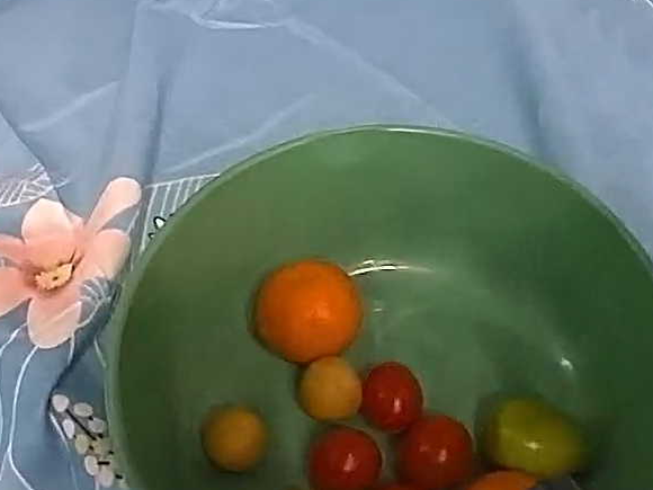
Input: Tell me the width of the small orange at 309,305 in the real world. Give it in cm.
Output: 4.6 cm
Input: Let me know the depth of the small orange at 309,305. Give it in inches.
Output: 11.2 in
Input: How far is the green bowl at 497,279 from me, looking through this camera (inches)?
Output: 11.9 in
